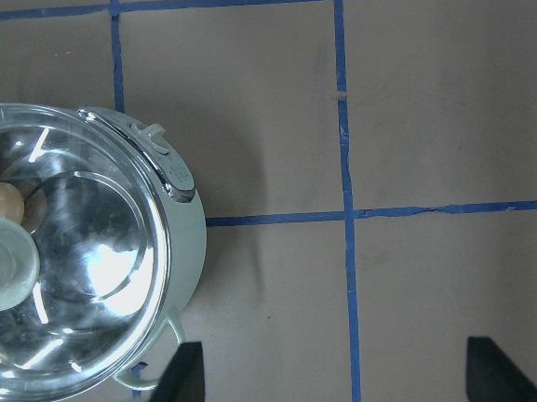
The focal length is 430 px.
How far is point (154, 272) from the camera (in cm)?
34.8
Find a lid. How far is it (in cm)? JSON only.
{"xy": [84, 267], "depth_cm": 43.2}
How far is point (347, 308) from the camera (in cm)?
47.2
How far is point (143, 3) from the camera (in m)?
0.461
